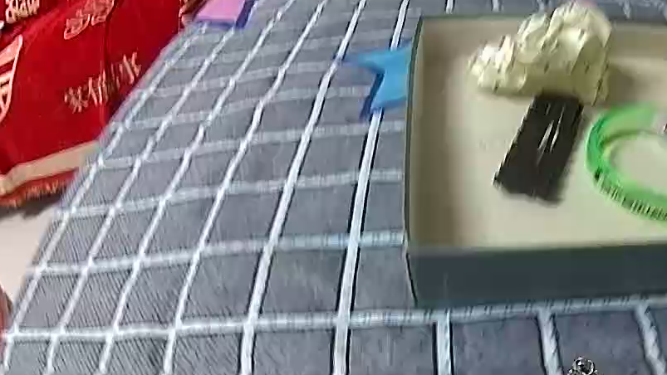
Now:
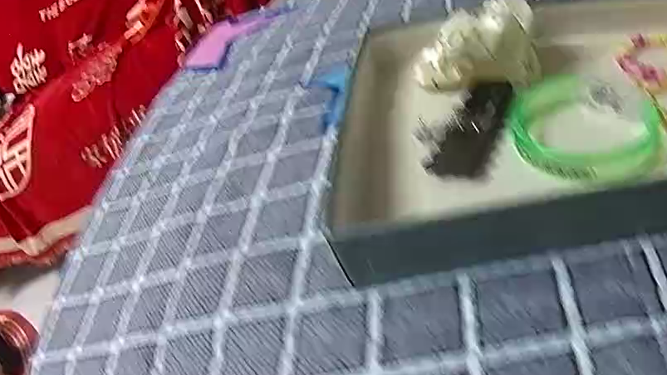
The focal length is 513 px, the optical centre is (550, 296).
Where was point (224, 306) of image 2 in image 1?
[253, 307]
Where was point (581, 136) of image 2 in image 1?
[658, 173]
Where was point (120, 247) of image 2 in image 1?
[116, 214]
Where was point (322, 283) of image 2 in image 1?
[376, 296]
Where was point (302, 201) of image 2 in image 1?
[345, 194]
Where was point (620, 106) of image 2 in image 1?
out of view
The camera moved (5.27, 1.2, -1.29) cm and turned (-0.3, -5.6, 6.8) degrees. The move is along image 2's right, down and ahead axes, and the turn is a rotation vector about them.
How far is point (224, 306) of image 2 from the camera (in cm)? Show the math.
In image 1: (253, 307)
Lens distortion: too large to triangulate
Estimated depth ≈ 20.9 cm
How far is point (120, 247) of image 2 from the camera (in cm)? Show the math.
In image 1: (116, 214)
Lens distortion: too large to triangulate
Estimated depth ≈ 24.2 cm
